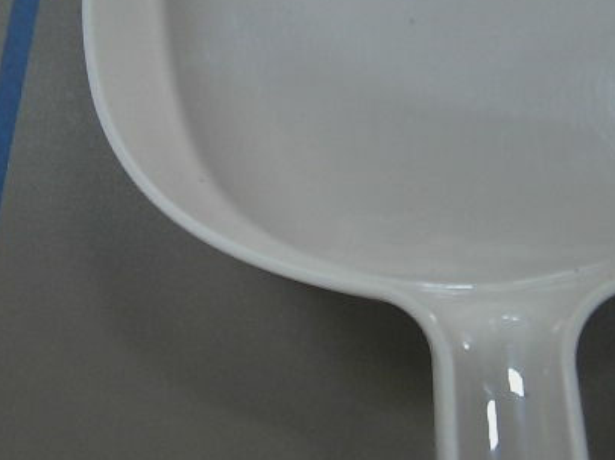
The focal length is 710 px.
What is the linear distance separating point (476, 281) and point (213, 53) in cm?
11.8

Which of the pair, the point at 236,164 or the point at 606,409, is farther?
the point at 236,164

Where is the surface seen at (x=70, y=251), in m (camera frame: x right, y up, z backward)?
(-0.080, -0.007, -0.242)

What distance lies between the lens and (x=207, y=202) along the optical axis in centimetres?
22.7

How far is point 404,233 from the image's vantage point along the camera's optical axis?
0.739ft

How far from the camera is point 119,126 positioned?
22.5cm

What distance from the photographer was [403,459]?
0.692 ft

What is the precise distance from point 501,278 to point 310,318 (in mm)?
61

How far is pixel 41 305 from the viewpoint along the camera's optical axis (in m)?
0.239

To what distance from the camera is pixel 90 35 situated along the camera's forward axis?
0.238 meters

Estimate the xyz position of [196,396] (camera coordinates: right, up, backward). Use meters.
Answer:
(-0.035, -0.053, -0.224)

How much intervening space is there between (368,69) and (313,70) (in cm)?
1.8

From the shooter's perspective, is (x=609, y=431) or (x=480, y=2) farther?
(x=480, y=2)

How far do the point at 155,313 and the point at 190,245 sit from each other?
0.99 inches

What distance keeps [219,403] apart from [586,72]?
0.522ft

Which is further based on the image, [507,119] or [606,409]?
[507,119]

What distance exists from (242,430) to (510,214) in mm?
109

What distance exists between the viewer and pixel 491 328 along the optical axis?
191 mm

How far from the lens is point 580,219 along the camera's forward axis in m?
0.218

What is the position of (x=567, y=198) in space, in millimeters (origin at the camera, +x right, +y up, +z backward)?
(82, 10, -221)

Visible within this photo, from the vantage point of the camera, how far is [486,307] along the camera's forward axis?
7.61 inches
